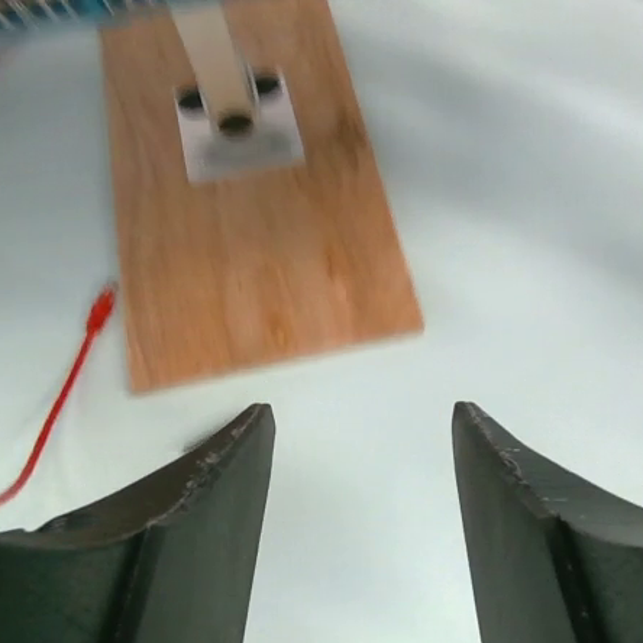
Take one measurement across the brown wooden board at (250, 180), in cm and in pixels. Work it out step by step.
True size: about 21.7 cm
Opposite edges: (116, 210), (372, 154)
Size in the image = sqrt((372 - 116)^2 + (210 - 154)^2) = 262 px
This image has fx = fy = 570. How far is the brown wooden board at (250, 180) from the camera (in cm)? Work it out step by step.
Distance from the camera = focal length * true size / size in the image = 570 * 21.7 / 262 = 47.2 cm
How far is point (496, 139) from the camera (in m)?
0.495
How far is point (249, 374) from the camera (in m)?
0.419
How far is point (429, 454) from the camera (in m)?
0.401
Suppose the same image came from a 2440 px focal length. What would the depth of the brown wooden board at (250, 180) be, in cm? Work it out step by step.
Distance from the camera = focal length * true size / size in the image = 2440 * 21.7 / 262 = 202.1 cm
